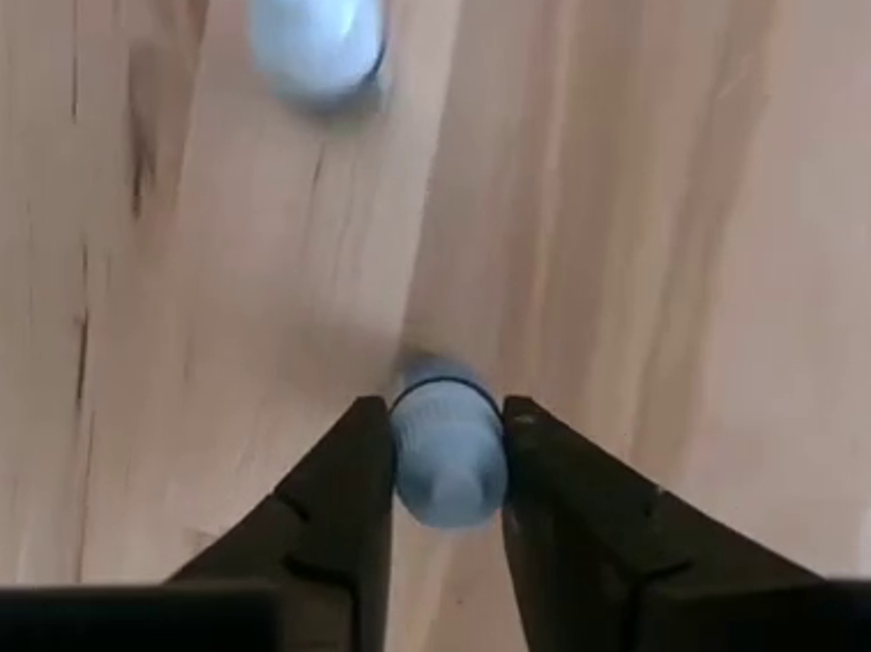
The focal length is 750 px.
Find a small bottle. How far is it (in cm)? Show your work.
Location: (316, 17)
Opposite edges: (250, 23), (383, 23)
Size in pixels = 383 − 250 = 133 px
Real size ≈ 1.8 cm
Distance = focal length × real size ÷ size in pixels = 750 × 1.8 ÷ 133 = 10.2 cm
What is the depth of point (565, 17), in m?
0.13
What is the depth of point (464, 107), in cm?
13.3
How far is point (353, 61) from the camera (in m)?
0.10
